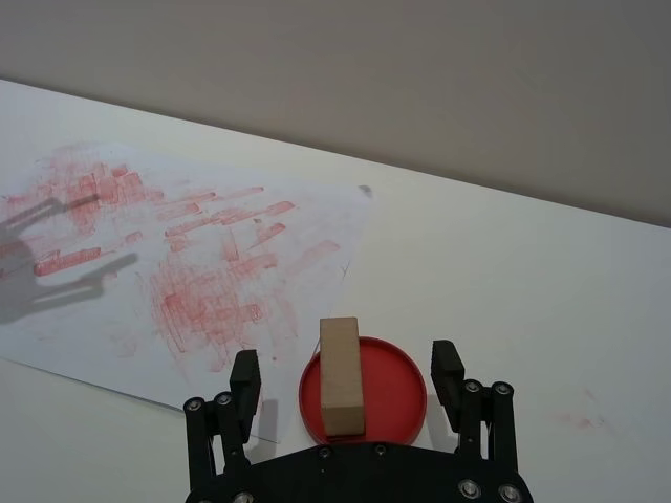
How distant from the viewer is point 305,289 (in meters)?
0.268

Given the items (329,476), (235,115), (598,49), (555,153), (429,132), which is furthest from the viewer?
(235,115)

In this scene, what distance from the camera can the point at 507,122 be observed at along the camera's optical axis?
30.1 centimetres

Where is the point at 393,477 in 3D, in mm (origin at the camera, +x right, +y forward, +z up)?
(15, 103, -57)

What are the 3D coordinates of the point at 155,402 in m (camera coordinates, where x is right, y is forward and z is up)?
(-0.096, 0.219, -0.081)

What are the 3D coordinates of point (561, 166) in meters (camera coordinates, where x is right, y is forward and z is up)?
(0.168, 0.306, 0.064)

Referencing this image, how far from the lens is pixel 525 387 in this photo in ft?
0.731

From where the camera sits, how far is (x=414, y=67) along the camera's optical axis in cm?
30.2

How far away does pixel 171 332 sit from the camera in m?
0.247

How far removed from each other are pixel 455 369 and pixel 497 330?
0.099 m

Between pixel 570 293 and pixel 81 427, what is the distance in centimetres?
29.0

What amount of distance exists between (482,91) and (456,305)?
0.156m

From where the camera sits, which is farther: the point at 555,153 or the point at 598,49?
the point at 555,153

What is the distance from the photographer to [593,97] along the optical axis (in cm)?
26.7

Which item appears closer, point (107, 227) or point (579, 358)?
point (579, 358)

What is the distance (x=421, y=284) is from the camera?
26.8cm

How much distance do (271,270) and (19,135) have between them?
0.995ft

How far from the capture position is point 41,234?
302 millimetres

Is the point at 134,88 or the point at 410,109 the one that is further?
the point at 134,88

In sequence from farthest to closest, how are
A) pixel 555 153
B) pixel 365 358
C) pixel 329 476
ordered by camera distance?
pixel 555 153 > pixel 365 358 > pixel 329 476

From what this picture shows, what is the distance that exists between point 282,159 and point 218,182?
59 millimetres

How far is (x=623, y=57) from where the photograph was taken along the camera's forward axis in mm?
246

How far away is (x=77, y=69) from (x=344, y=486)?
19.81 inches
